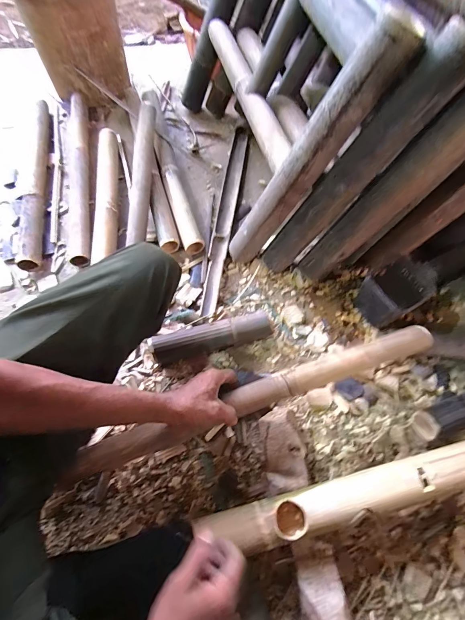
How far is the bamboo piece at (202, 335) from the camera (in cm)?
67.4
